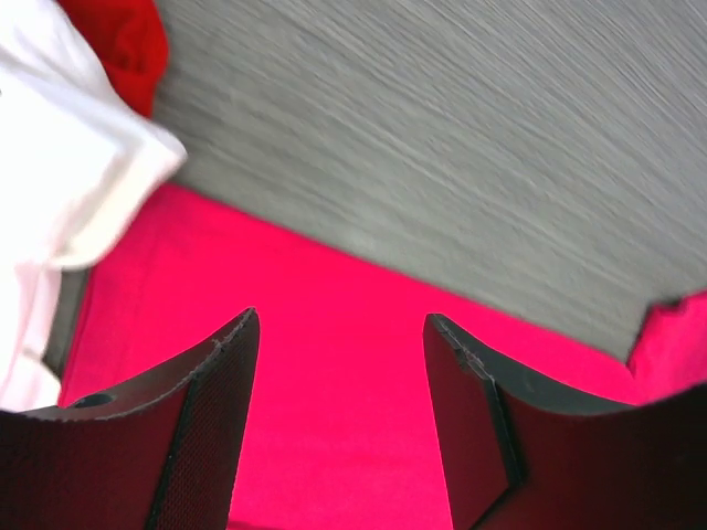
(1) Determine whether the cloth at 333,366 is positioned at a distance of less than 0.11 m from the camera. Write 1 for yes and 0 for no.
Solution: 0
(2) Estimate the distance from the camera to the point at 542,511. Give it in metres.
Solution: 0.068
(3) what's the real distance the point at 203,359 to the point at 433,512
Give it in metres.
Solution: 0.283
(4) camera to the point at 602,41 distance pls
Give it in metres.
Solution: 0.252
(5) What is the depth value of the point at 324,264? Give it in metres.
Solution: 0.231
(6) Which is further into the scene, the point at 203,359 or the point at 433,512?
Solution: point at 433,512
